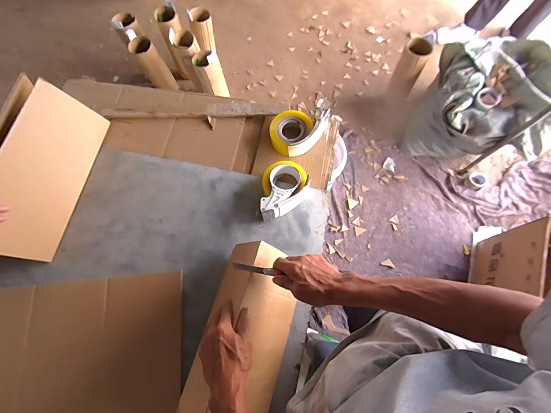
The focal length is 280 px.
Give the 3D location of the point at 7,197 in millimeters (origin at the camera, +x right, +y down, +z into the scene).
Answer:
(-641, -22, 665)

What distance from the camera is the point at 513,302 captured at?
1.146ft

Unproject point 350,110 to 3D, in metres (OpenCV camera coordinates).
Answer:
(0.485, -0.624, 1.807)

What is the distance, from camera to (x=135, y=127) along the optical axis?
852 millimetres

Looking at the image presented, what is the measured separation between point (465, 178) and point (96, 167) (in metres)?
1.746

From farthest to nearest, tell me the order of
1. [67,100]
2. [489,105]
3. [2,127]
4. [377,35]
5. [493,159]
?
[377,35], [493,159], [489,105], [67,100], [2,127]

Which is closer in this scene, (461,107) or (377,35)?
(461,107)

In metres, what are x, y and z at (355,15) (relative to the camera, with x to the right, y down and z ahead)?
(0.607, -1.443, 2.103)

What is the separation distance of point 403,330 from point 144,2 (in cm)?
277.9

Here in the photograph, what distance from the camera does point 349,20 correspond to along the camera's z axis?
2.097 metres

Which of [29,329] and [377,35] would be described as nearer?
[29,329]

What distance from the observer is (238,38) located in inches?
81.41

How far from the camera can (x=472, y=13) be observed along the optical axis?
2086mm

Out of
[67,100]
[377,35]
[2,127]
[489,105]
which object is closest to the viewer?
[2,127]

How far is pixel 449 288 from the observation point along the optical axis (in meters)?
0.391

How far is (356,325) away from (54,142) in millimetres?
960

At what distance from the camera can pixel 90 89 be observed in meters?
0.911

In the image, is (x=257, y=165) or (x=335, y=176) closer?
(x=257, y=165)

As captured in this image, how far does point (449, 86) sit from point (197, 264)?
1.483m

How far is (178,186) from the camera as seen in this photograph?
77.0 cm

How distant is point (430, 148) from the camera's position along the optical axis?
159.8cm

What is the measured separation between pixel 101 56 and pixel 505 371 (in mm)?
2759

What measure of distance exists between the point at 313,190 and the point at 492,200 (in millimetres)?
1286
